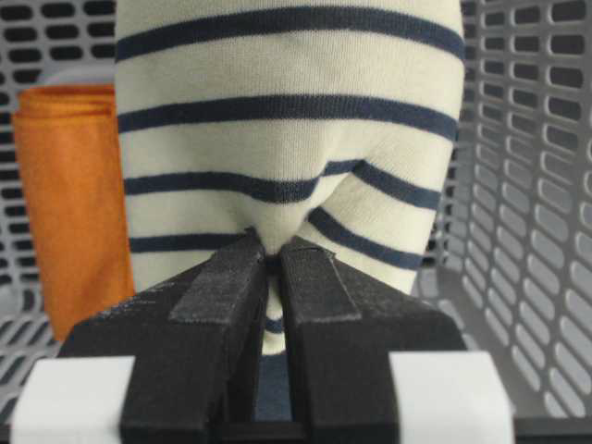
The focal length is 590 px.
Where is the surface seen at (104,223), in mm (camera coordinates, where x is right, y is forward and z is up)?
(-103, 335, -3)

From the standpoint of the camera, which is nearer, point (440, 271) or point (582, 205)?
point (582, 205)

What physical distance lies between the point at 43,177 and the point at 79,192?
2.0 centimetres

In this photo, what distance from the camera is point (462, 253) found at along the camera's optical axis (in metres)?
0.437

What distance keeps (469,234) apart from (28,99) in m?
0.294

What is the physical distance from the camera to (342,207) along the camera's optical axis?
0.167m

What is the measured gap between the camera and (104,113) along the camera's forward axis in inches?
12.53

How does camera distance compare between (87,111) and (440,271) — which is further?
(440,271)

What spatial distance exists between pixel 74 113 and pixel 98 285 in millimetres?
100

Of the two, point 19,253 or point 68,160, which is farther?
point 19,253

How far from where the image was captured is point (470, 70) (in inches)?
15.36

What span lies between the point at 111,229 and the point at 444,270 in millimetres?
245

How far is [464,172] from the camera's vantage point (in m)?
0.414

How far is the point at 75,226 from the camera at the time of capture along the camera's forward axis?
33.1 centimetres

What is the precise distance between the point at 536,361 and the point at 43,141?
29.6cm

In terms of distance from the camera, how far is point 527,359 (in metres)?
0.335

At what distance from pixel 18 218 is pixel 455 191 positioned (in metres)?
0.319

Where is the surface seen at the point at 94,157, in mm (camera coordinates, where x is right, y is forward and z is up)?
(-104, 322, 33)

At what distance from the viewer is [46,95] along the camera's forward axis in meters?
0.313

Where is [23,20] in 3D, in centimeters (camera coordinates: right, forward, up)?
(-16.5, 36.9, 12.5)

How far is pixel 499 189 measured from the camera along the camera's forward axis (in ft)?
1.189
